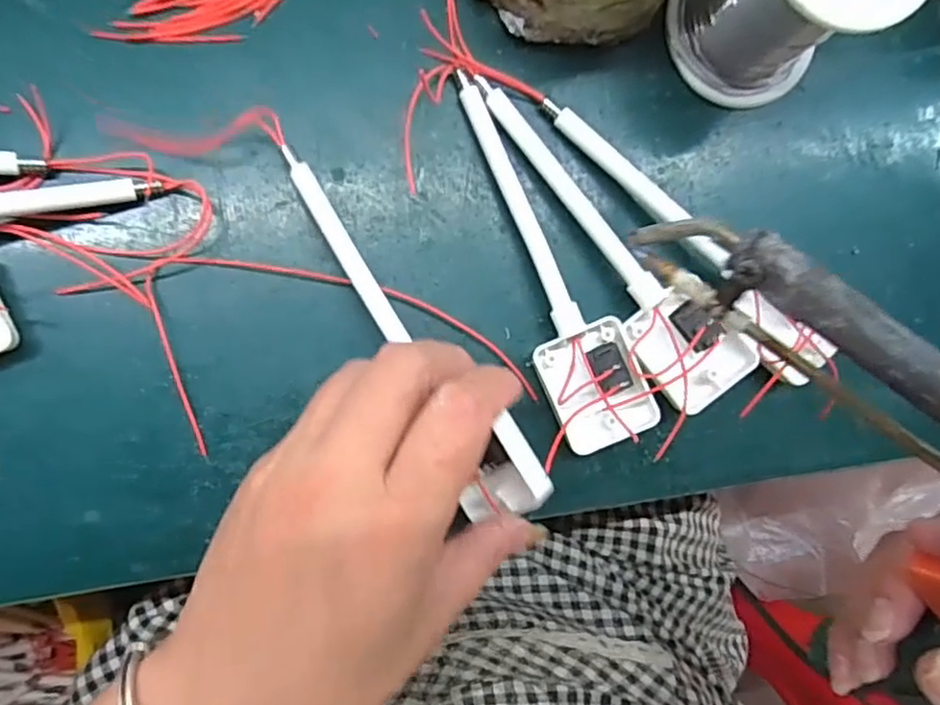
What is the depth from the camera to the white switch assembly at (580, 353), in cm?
25.8
